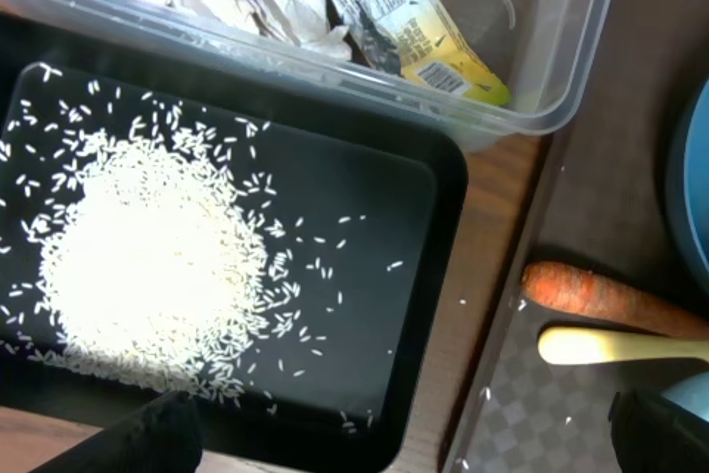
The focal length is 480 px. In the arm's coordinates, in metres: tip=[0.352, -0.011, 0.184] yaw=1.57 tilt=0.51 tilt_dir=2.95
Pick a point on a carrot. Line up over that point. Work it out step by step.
Carrot: pixel (568, 289)
Where the gripper would land: (367, 315)
Error right in the picture ≈ 0.111 m
Error up in the picture ≈ 0.017 m
Picture right, in the arm's axes = (cos(yaw), sin(yaw)) = (cos(1.57), sin(1.57)) = (0.001, 1.000)
Picture up, in the arm's axes = (-sin(yaw), cos(yaw)) = (-1.000, 0.001)
Move = error right × picture right + error up × picture up = 0.111 × (0.001, 1.000) + 0.017 × (-1.000, 0.001) = (-0.017, 0.111) m
New position = tip + move = (0.352, -0.011) + (-0.017, 0.111) = (0.335, 0.100) m
Length of the move = √((-0.017)² + 0.111²) = 0.112 m
Lined up before the move (within 0.02 m)? 0.112 ≥ 0.02, so no
